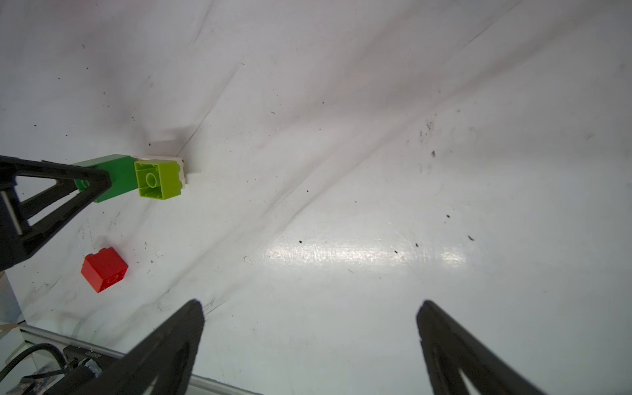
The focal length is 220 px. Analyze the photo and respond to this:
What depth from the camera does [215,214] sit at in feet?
0.791

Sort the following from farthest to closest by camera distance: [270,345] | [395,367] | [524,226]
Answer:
1. [270,345]
2. [395,367]
3. [524,226]

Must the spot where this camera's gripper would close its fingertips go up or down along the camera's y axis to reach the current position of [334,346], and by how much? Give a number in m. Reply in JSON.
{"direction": "down", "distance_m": 0.100}

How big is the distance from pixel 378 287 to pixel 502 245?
97 mm

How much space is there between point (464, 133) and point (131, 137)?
0.333 metres

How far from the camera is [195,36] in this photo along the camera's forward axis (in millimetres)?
202

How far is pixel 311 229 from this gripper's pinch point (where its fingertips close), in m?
0.112

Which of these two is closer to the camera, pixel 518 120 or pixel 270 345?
pixel 518 120

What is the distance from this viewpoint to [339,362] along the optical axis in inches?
9.02

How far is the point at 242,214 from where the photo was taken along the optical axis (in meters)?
0.229

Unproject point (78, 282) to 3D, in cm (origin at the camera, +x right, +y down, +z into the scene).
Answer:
(-39.7, 15.0, 38.1)

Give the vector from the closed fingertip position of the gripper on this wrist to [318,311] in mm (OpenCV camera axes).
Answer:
(9, 65, 129)

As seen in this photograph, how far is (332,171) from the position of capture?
0.613ft

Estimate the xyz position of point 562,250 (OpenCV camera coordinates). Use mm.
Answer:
(169, 38, 147)

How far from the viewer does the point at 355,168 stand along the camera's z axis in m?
0.180

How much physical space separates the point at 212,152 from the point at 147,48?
0.117m

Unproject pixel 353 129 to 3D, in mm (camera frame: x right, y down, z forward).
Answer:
(35, -44, 174)

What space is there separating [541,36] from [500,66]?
22 millimetres

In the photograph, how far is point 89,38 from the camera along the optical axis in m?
0.247

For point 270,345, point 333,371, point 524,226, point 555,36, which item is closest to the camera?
point 555,36

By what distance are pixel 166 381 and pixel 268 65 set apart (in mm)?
194

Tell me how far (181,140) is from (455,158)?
252 mm

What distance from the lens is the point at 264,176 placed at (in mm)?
210

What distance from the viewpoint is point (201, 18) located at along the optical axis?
0.196 meters

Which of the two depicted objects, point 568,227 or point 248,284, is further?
point 248,284

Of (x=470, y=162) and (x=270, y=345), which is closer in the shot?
(x=470, y=162)

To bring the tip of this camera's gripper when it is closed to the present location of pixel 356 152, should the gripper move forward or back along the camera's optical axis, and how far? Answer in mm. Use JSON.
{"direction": "forward", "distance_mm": 82}
